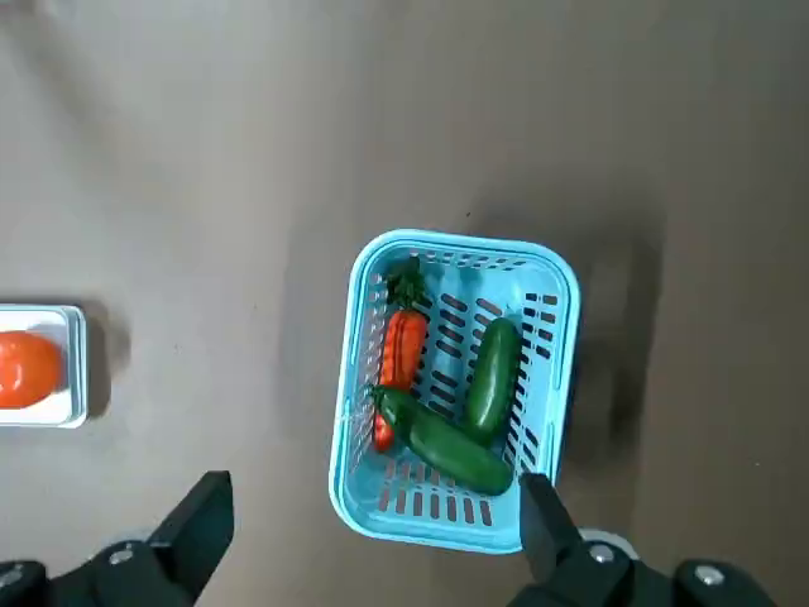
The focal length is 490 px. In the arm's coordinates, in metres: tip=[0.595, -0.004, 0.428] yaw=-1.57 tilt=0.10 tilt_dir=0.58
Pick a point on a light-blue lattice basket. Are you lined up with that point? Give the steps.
Light-blue lattice basket: at (359, 419)
Spot straight below the gripper: (418, 343)
Gap right in the image ≈ -0.058 m
Gap up in the image ≈ -0.069 m
Image right, in the arm's axes = (cos(yaw), sin(yaw)) = (cos(-1.57), sin(-1.57)) = (0.001, -1.000)
Image up, in the arm's axes = (-sin(yaw), cos(yaw)) = (1.000, 0.001)
Move = gap right × image right + gap up × image up = -0.058 × (0.001, -1.000) + (-0.069) × (1.000, 0.001) = (-0.069, 0.058) m
Goal = tip + move = (0.595, -0.004) + (-0.069, 0.058) = (0.526, 0.054) m
Length of the move = √((-0.069)² + 0.058²) = 0.090 m
Lined up (within 0.02 m)? 0.090 ≥ 0.02, so no
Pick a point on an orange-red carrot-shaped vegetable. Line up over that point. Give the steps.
Orange-red carrot-shaped vegetable: at (402, 349)
Spot straight below the gripper: (418, 343)
Gap right in the image ≈ -0.018 m
Gap up in the image ≈ -0.006 m
Image right, in the arm's axes = (cos(yaw), sin(yaw)) = (cos(-1.57), sin(-1.57)) = (0.001, -1.000)
Image up, in the arm's axes = (-sin(yaw), cos(yaw)) = (1.000, 0.001)
Move = gap right × image right + gap up × image up = -0.018 × (0.001, -1.000) + (-0.006) × (1.000, 0.001) = (-0.006, 0.018) m
Goal = tip + move = (0.595, -0.004) + (-0.006, 0.018) = (0.589, 0.014) m
Length of the move = √((-0.006)² + 0.018²) = 0.019 m
Lined up before moving (within 0.02 m)? 0.019 < 0.02, so yes
